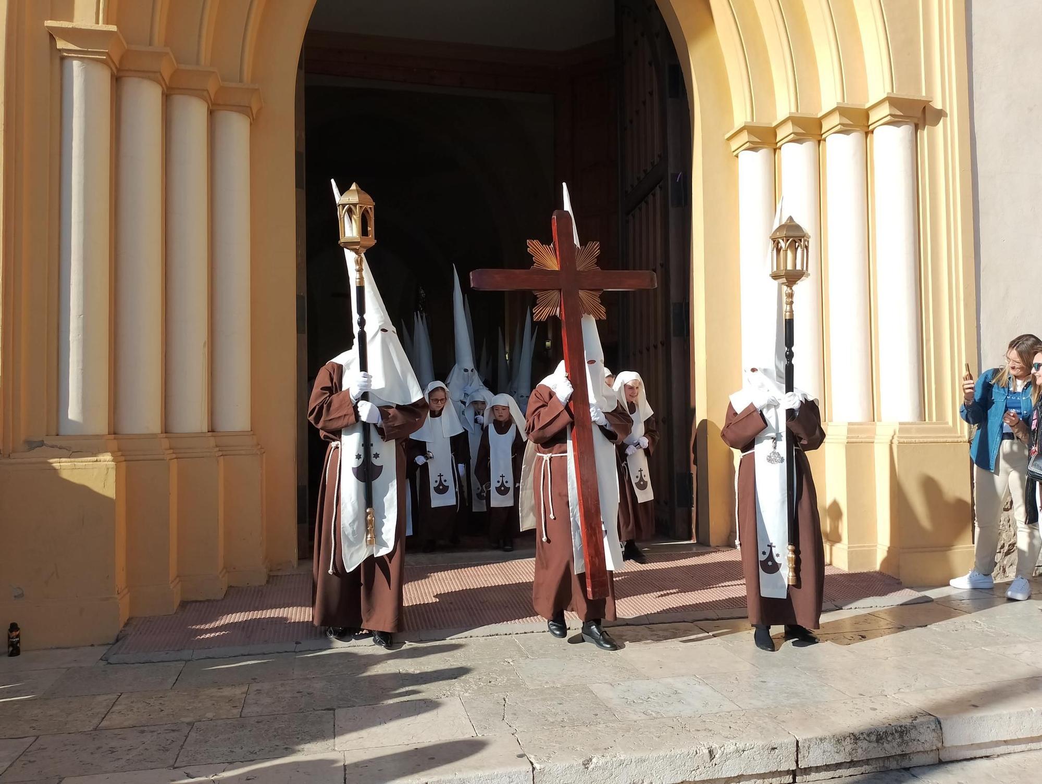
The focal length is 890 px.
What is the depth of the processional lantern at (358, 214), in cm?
472.7
